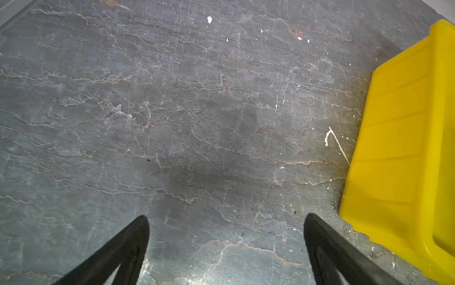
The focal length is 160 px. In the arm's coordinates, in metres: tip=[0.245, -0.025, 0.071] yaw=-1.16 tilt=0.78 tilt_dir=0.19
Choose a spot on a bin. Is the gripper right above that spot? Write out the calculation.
Bin: at (397, 206)
Spot straight below the gripper: (211, 215)
Error right in the picture: about 0.145 m
Error up in the picture: about 0.008 m
Picture right, in the arm's axes = (cos(yaw), sin(yaw)) = (cos(-1.16), sin(-1.16)) = (0.399, -0.917)
Picture up, in the arm's axes = (-sin(yaw), cos(yaw)) = (0.917, 0.399)
Move = error right * picture right + error up * picture up = 0.145 * (0.399, -0.917) + 0.008 * (0.917, 0.399) = (0.065, -0.130) m
Target = tip + move = (0.245, -0.025) + (0.065, -0.130) = (0.310, -0.155) m
Distance to move = sqrt(0.065^2 + (-0.130)^2) = 0.145 m
Lined up (within 0.02 m)? 0.145 >= 0.02, so no
